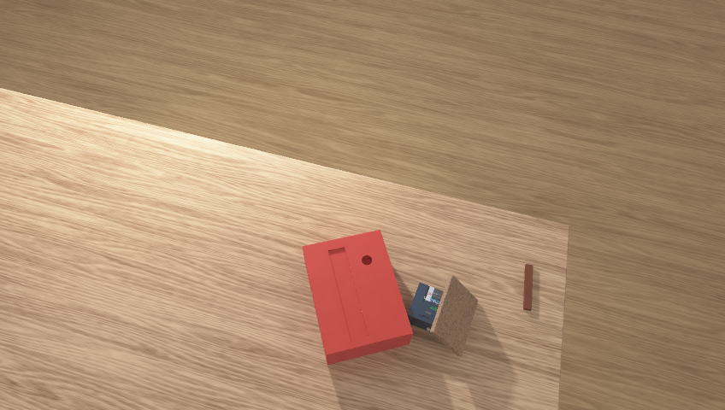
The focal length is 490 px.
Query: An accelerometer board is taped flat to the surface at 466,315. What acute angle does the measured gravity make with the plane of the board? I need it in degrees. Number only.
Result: 44
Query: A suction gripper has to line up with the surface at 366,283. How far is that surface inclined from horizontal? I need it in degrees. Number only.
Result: 0
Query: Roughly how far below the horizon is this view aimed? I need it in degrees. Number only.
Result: 58
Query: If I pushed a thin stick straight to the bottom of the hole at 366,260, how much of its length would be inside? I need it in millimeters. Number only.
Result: 14
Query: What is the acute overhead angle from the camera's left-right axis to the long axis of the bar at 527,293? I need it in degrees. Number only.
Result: 78
